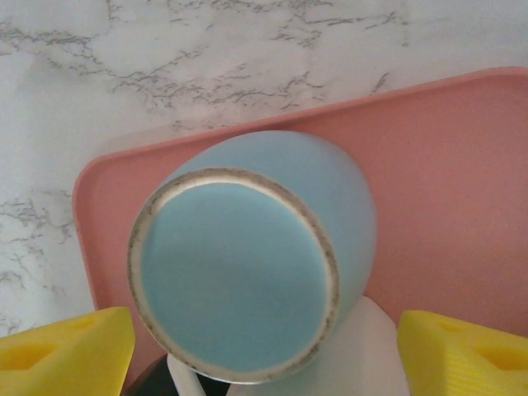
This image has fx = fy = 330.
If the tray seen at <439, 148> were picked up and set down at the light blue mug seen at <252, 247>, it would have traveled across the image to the left.
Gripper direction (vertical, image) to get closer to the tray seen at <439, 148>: up.
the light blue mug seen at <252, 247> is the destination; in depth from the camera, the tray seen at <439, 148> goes closer
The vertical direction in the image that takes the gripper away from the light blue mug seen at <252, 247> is down.
